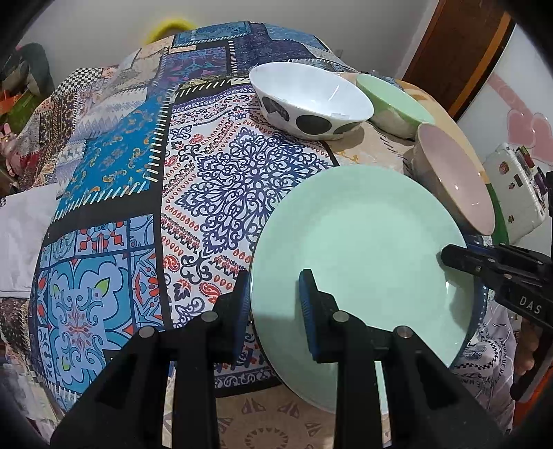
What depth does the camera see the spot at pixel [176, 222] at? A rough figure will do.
16 cm

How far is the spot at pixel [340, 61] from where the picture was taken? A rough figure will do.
44 cm

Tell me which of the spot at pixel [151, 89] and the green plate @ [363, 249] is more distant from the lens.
the spot at pixel [151, 89]

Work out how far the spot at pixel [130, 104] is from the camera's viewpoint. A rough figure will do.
32 cm

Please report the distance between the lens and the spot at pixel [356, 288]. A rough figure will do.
13 cm

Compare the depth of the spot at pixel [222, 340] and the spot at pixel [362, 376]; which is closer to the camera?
the spot at pixel [362, 376]

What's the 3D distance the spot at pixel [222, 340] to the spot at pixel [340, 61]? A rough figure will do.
64 cm

